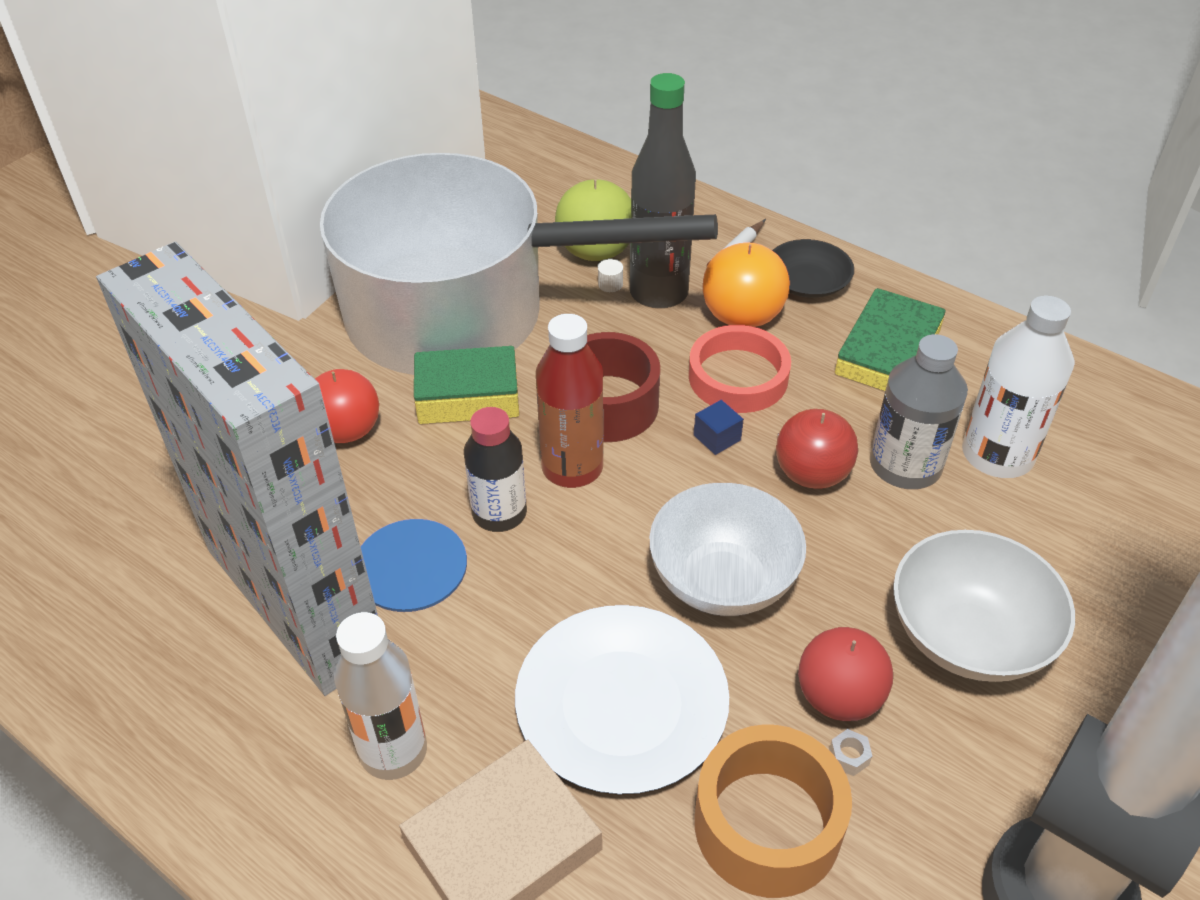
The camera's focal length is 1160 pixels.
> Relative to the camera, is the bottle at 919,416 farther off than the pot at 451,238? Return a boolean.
False
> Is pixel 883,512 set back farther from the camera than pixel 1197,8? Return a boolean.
False
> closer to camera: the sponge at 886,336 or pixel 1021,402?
pixel 1021,402
